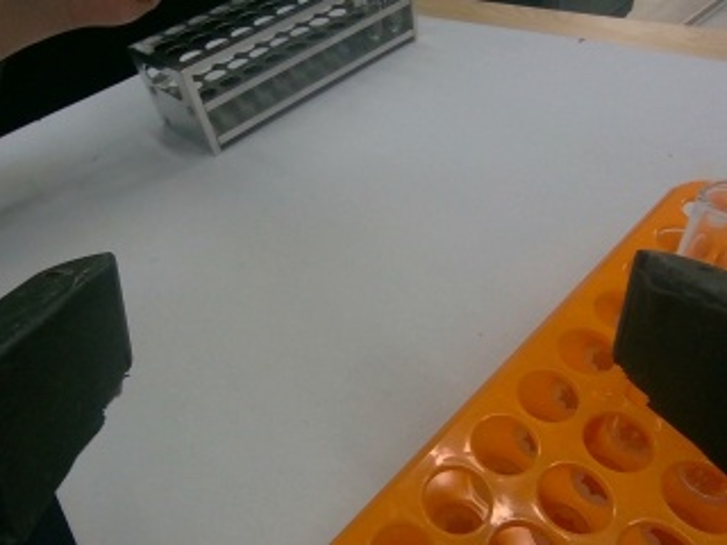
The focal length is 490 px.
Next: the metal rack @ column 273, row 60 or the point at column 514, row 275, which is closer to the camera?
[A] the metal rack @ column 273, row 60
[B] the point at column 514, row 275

B

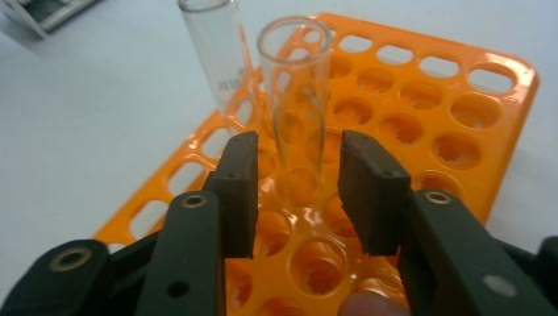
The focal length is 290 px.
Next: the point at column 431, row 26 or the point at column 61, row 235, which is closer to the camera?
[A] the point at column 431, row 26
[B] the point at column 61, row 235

B

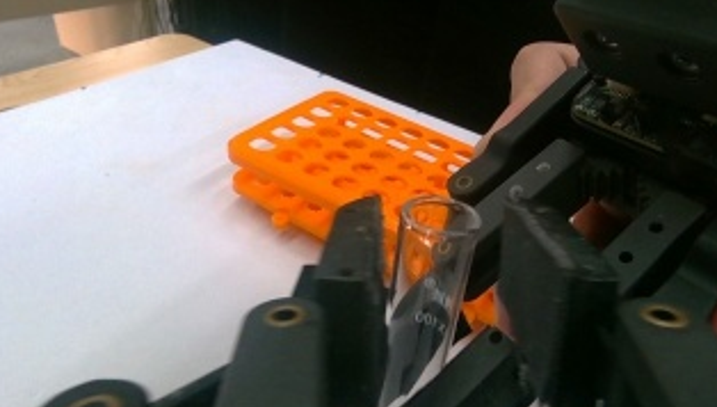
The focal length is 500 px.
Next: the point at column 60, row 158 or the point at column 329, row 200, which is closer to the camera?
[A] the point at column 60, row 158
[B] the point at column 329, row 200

B

